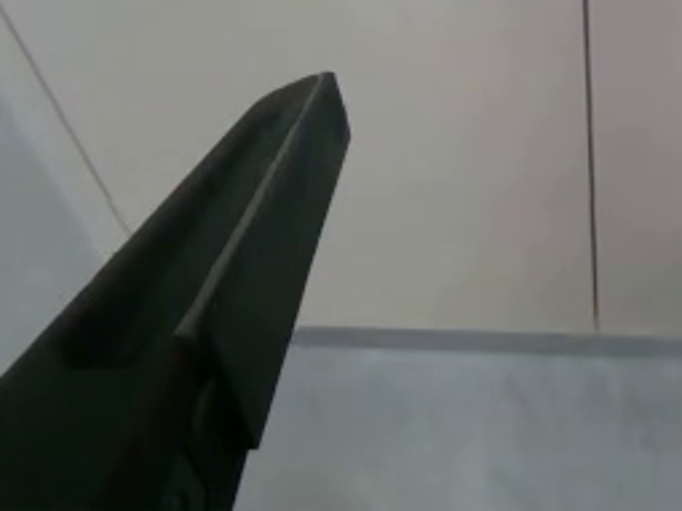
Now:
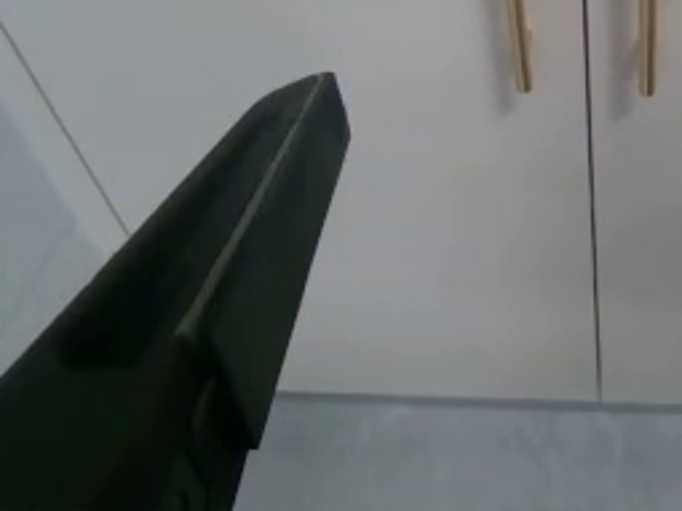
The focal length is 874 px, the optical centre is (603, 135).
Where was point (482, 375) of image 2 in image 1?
[465, 307]
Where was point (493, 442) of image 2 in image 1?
[477, 389]
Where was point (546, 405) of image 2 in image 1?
[537, 350]
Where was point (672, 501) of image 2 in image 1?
[676, 452]
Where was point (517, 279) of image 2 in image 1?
[503, 181]
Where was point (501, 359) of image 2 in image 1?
[486, 286]
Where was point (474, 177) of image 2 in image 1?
[454, 46]
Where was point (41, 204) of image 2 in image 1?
out of view
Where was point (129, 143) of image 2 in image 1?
[62, 2]
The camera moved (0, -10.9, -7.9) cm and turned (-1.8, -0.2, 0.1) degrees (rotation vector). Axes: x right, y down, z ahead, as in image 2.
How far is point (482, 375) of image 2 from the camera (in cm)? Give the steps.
In image 1: (465, 307)
Lens distortion: small
Without the rotation = (465, 307) rotated by (1.8, 0.2, -0.1) degrees = (469, 279)
Parallax in y = 279 − 375 = -96 px
Pixels from centre = 279 − 135 = 144 px
Depth = (focal length × move down − pixels from centre × move ahead) ÷ parallax = (874 × (-10.9) − 144 × (-7.9)) ÷ (-96) = (-9526.6 − (-1137.6)) ÷ (-96) = -8389 ÷ (-96) = 87.4 cm
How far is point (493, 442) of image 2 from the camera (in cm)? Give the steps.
In image 1: (477, 389)
Lens distortion: small
Without the rotation = (477, 389) rotated by (1.8, 0.2, -0.1) degrees = (482, 360)
Parallax in y = 360 − 442 = -82 px
Pixels from centre = 360 − 135 = 225 px
Depth = (focal length × move down − pixels from centre × move ahead) ÷ parallax = (874 × (-10.9) − 225 × (-7.9)) ÷ (-82) = (-9526.6 − (-1777.5)) ÷ (-82) = -7749.1 ÷ (-82) = 94.5 cm
